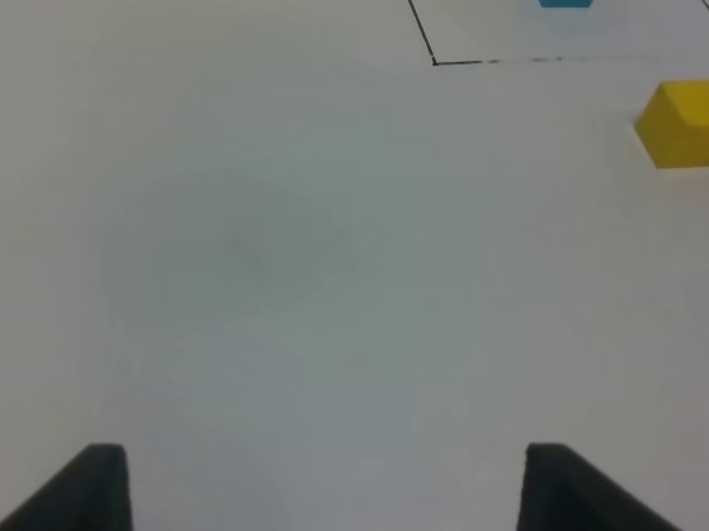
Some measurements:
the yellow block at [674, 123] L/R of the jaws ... Right.
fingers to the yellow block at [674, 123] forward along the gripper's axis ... 364 millimetres.
